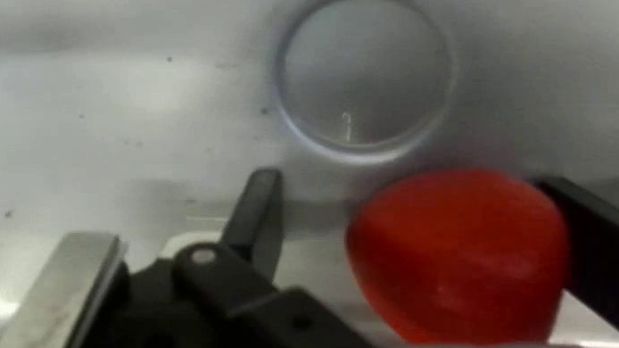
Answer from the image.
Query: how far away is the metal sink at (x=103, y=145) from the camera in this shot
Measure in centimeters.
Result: Approximately 15.9 centimeters.
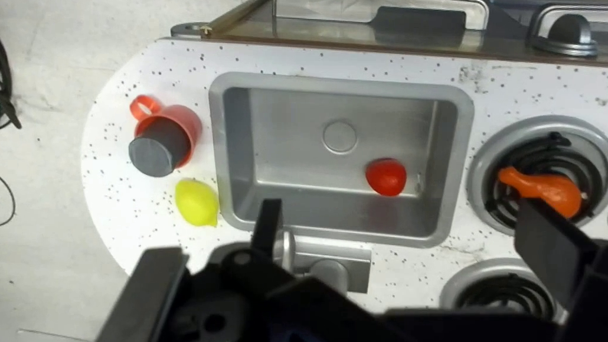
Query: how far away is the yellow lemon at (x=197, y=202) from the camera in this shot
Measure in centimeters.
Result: Approximately 46.4 centimeters.
